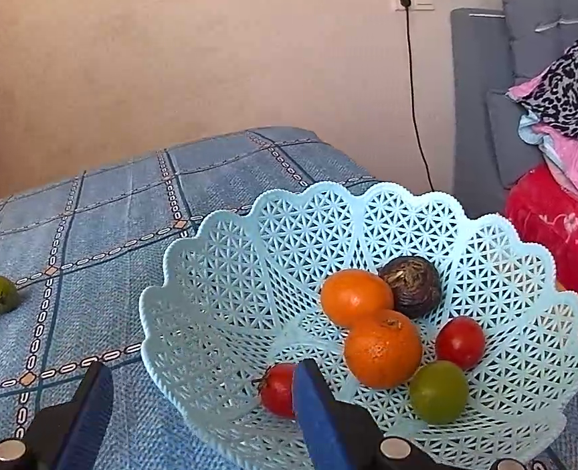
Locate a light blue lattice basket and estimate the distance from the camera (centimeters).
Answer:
(207,291), 21.9 centimeters

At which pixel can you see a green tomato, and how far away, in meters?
(439,392), 0.163 meters

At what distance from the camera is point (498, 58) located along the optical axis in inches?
49.21

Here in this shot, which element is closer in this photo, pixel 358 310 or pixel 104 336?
pixel 358 310

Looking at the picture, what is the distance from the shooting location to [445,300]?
23.9 centimetres

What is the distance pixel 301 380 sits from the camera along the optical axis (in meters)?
0.110

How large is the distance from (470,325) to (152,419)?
0.173 meters

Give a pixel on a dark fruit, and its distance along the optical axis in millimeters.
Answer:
(411, 286), 229 millimeters

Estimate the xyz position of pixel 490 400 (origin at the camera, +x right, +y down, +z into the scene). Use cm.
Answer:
(10.0, 7.5, 16.9)

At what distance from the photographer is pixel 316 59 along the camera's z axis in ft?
3.927

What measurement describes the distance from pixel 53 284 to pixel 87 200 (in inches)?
6.85

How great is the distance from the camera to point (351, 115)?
131.7cm

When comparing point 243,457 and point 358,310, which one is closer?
point 243,457

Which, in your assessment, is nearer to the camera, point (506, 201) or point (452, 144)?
point (506, 201)

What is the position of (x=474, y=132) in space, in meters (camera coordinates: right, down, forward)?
(0.689, -0.370, 1.365)

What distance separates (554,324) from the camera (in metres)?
0.171

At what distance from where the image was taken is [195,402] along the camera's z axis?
0.456 feet

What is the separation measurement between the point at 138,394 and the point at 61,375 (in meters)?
0.060

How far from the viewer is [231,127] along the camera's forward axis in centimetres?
121.3

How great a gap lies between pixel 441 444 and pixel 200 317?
0.439ft
